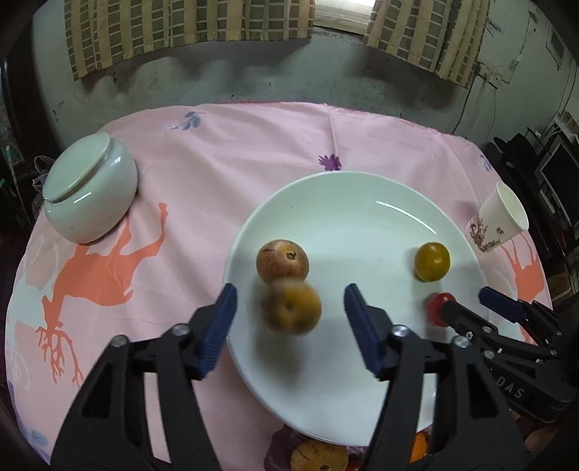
sensor-to-surface at 353,278 distance:
19.1 cm
sensor-to-surface at 141,146 distance:
26.0 cm
sensor-to-surface at 144,280 distance:
17.1 cm
